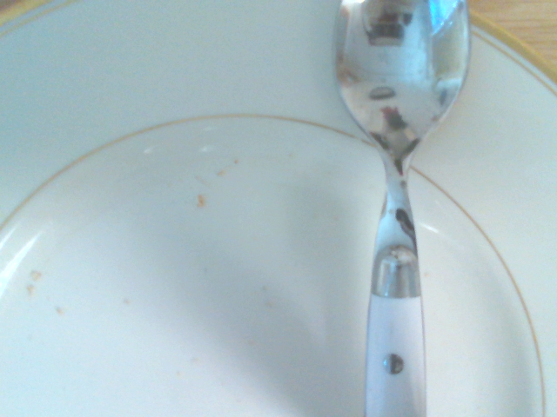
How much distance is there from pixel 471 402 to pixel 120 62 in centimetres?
14.7

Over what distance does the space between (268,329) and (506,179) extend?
0.279 ft

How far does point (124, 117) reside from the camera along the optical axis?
0.155 meters

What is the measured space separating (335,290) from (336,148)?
0.044 metres

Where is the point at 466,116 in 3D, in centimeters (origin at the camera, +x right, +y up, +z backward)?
(5.4, 2.5, -15.5)

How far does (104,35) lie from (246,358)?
0.102m

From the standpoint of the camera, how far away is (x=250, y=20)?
148 mm

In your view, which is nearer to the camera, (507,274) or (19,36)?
(19,36)

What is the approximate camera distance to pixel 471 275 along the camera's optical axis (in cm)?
16.5

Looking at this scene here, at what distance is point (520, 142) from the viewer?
156 millimetres

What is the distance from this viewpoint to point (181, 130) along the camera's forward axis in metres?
0.158

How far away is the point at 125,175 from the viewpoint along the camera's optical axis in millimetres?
161

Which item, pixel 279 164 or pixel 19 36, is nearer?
pixel 19 36

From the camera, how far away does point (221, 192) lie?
0.163 metres

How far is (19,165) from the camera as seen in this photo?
152mm

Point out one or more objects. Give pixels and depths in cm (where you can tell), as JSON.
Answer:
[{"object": "spoon", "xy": [403, 78]}, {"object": "plate", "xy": [200, 287], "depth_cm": 16.2}]

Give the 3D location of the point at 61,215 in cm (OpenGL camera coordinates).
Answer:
(-6.6, -0.4, -16.1)
